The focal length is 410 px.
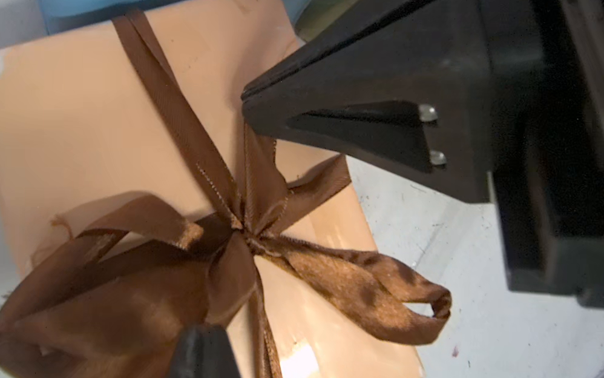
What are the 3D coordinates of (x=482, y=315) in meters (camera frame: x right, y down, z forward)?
(0.105, 0.069, 0.300)

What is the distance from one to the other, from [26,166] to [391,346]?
14.8 centimetres

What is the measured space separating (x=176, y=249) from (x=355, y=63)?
0.250 ft

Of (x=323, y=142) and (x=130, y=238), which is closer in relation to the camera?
(x=130, y=238)

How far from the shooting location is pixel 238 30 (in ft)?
0.512

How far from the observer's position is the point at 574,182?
3.96 inches

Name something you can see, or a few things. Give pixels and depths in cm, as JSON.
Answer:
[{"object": "brown ribbon bow", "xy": [140, 301], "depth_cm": 11.3}]

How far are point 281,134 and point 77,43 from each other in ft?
0.263

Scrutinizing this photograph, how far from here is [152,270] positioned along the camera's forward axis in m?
0.121

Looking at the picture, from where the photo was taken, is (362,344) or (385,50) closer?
(385,50)

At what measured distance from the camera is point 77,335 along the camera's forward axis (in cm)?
10.5

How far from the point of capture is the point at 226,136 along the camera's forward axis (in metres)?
0.151

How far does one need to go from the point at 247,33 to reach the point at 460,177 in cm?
8.9

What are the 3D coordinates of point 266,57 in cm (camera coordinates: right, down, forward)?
(-1.5, -5.0, 16.1)

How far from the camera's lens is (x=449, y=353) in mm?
287

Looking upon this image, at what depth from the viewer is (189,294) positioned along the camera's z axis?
12.2 cm

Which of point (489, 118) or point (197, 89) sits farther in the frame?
point (197, 89)

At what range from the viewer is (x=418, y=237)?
27.9cm
